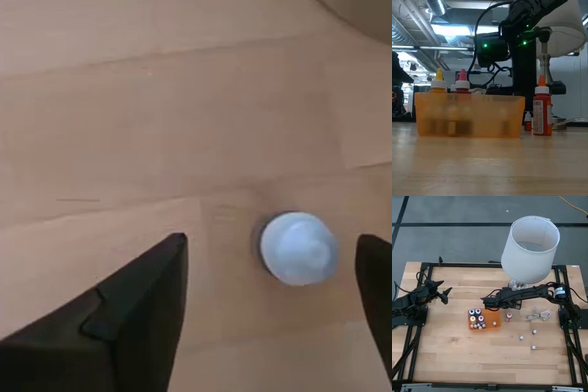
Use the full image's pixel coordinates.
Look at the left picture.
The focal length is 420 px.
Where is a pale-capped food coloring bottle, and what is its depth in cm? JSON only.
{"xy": [299, 248], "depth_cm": 10.2}
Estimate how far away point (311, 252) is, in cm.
10.2
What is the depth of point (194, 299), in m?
0.136
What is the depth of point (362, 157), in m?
0.144
